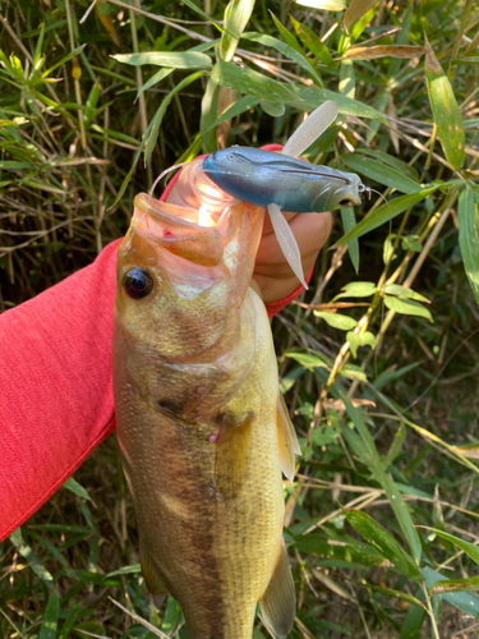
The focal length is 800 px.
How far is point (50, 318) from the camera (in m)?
0.55
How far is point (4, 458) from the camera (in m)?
0.51
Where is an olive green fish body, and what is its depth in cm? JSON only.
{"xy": [202, 423], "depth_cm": 46.2}
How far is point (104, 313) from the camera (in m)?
0.56
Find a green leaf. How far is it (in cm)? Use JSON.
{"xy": [383, 478], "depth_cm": 57.7}
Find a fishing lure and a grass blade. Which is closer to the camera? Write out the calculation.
Fishing lure: pixel (286, 180), depth: about 39.5 cm
Grass blade: pixel (445, 109), depth: about 47.6 cm
Depths: 39.5 < 47.6
Answer: fishing lure
